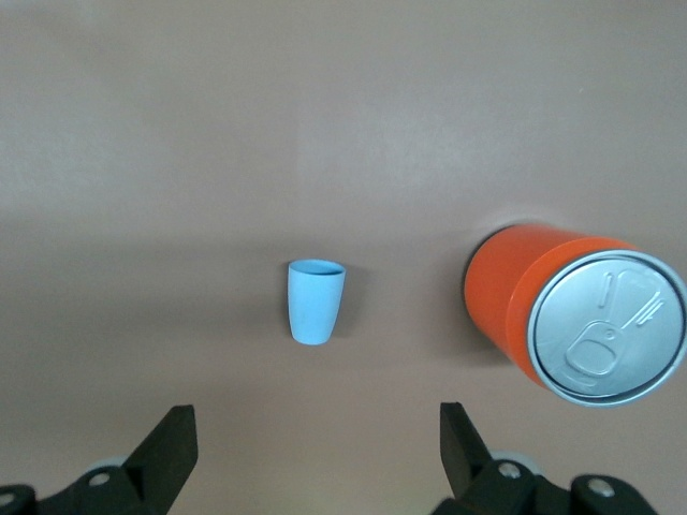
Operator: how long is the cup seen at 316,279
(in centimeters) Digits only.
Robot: 12.0
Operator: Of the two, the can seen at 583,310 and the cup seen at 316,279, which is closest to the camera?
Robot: can
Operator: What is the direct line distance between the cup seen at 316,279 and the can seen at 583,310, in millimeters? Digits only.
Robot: 307
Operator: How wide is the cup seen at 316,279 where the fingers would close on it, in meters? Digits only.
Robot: 0.072
